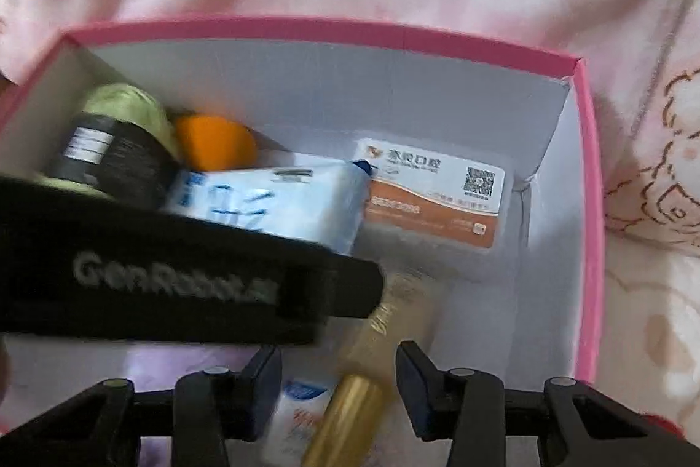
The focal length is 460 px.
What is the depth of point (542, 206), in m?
0.213
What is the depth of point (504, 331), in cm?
22.0
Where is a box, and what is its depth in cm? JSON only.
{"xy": [313, 86], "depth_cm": 22.2}
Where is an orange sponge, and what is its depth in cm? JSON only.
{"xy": [211, 141], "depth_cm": 24.7}
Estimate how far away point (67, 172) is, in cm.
21.0
